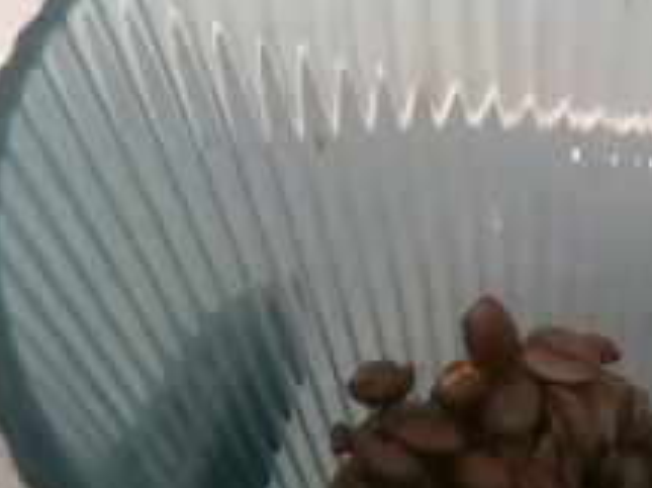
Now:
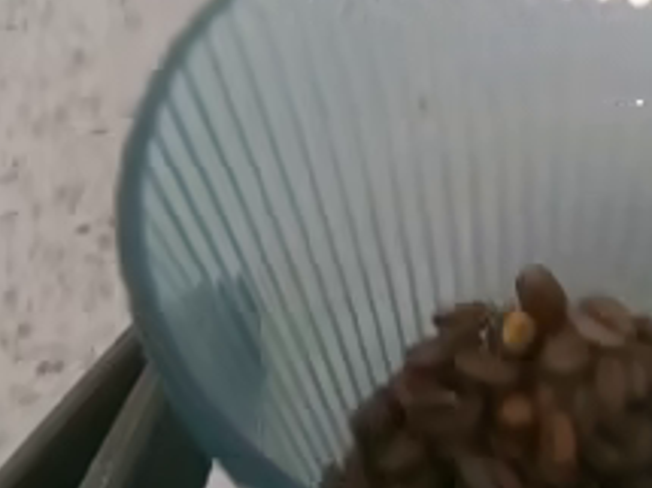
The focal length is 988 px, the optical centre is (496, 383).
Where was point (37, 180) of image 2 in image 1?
out of view
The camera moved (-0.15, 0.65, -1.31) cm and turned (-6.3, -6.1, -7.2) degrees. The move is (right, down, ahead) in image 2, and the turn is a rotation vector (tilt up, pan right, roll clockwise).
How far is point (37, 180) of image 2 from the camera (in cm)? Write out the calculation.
In image 1: out of view, so can't triangulate
Estimated depth ≈ 22.8 cm
